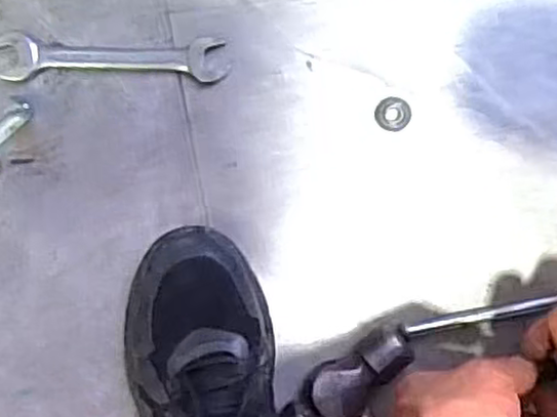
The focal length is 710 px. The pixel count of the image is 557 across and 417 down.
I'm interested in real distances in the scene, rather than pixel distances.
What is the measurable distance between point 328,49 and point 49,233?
0.843 ft

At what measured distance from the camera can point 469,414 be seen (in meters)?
0.370

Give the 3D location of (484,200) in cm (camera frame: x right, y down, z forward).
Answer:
(15.5, -0.6, 54.7)

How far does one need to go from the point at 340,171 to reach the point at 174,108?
13.7 cm

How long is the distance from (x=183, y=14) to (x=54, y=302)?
0.244 metres

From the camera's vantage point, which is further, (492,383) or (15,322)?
(15,322)

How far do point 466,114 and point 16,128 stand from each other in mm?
346

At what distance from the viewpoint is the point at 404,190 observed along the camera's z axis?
55.0 cm

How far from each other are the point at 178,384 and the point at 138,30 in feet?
0.887

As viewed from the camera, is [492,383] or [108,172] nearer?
[492,383]

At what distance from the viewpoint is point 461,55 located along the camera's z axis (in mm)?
544

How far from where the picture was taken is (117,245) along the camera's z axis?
0.541 meters

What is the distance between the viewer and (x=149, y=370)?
50.0 cm

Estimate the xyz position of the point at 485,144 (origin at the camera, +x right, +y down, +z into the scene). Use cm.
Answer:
(15.5, -4.8, 54.4)

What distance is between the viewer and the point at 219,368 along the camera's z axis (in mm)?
470

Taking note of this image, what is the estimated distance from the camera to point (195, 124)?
21.42 inches

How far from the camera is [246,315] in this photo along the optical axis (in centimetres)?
48.9

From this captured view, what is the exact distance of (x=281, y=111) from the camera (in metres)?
0.545

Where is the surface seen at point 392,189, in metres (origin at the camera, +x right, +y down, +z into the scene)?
(0.087, -0.015, 0.550)

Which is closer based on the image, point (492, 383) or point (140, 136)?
point (492, 383)

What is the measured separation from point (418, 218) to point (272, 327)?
0.456ft
